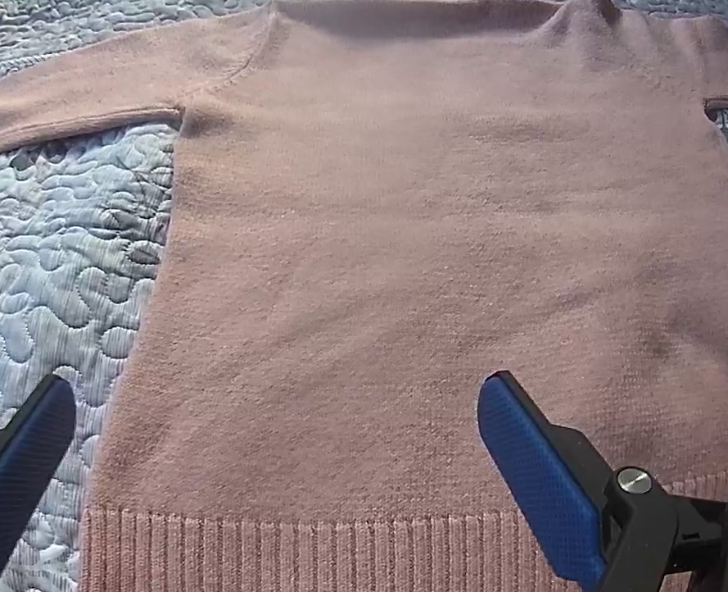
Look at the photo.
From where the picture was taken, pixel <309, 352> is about 265 millimetres away.
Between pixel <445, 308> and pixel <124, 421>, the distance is 184 millimetres.
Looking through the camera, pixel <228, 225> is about 310 millimetres away.
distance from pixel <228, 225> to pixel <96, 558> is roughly 214 millimetres
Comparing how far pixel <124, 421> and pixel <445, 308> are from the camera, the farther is pixel <445, 308>.
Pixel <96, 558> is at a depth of 196 millimetres.
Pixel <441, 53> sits 428 millimetres from the camera.
